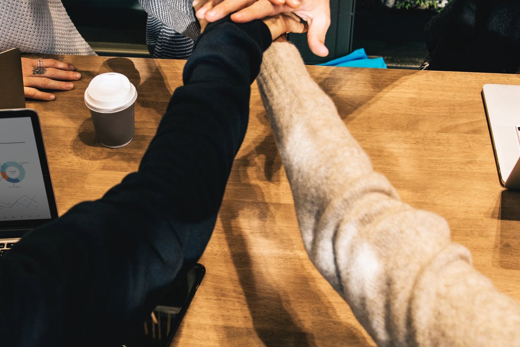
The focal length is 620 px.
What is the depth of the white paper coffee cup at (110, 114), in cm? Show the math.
Opposite edges: (111, 72), (111, 147)
Physical size ≈ 15.8 cm
Size in pixels = 147 - 72 = 75 px
Distance = focal length * physical size / size in pixels = 620 * 15.8 / 75 = 130.6 cm
